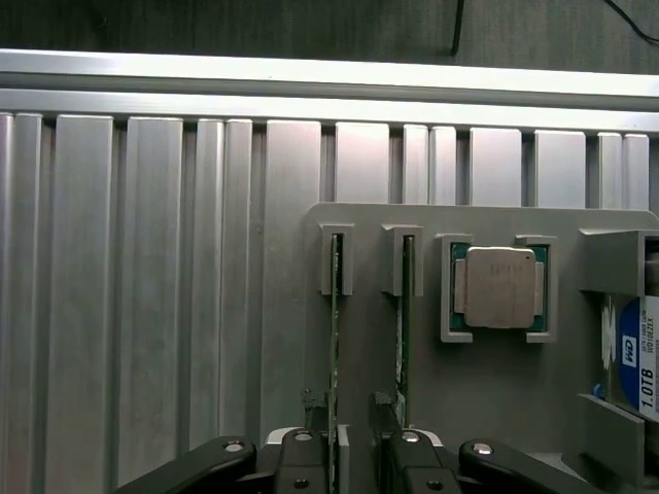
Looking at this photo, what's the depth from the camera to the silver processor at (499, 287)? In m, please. 0.215
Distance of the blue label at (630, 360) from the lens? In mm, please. 205
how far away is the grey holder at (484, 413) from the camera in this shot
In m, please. 0.228
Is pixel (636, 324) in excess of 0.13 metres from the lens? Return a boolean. True
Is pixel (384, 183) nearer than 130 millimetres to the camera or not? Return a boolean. False
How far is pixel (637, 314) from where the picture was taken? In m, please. 0.201
